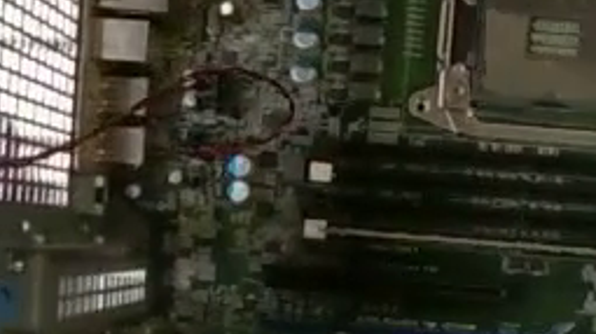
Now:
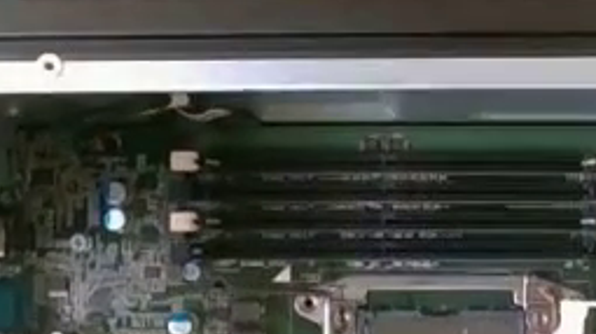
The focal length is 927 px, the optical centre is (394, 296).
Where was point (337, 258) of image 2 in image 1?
out of view
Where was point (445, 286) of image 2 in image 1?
out of view
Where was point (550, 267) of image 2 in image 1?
out of view
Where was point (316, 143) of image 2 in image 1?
out of view
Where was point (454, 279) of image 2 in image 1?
out of view
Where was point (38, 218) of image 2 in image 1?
out of view
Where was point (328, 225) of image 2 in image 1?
out of view
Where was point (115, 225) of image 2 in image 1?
out of view
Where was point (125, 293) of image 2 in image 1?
out of view
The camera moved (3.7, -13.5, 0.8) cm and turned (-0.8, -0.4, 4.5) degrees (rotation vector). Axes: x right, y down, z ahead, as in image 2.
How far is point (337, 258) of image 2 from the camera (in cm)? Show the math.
Match in image 1: out of view, so can't triangulate
Depth by eye ~ 32.6 cm
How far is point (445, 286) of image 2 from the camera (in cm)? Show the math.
Match in image 1: out of view, so can't triangulate
Depth by eye ~ 32.8 cm
